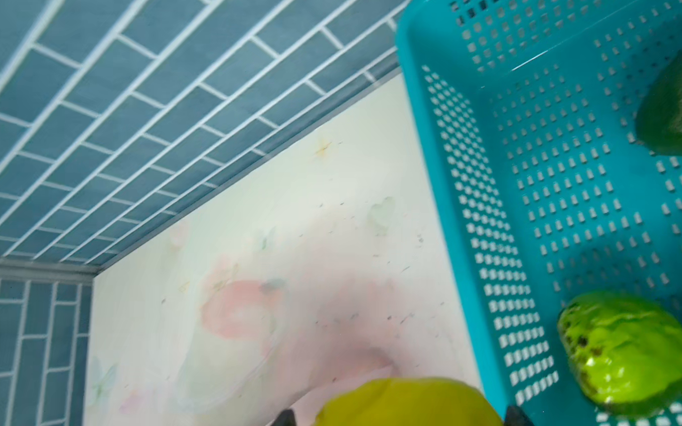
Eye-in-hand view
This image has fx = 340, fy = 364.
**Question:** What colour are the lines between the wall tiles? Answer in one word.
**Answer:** White

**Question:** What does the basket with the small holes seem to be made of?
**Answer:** It seems to be made of plastic.

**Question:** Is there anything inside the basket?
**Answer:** Yes, there are green items inside the basket.

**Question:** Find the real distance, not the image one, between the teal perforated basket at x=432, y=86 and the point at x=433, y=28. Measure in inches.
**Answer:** ~2.0 in

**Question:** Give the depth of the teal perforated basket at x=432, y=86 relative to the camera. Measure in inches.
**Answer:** ~11.1 in

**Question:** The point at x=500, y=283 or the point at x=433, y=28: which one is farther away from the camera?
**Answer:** The point at x=433, y=28

